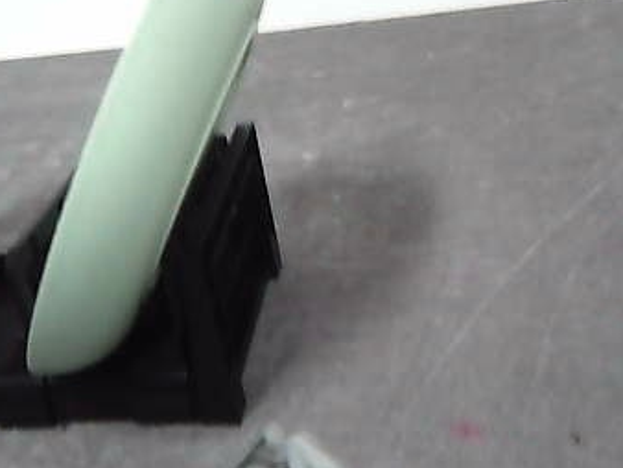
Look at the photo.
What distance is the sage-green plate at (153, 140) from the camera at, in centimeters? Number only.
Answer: 23.8
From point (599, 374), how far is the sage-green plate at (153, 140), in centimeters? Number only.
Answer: 18.9
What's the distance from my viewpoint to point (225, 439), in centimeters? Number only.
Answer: 31.2
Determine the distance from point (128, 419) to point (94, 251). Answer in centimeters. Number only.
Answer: 11.1
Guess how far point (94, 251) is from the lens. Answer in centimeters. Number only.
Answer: 24.0
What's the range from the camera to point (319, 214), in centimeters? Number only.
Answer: 45.4
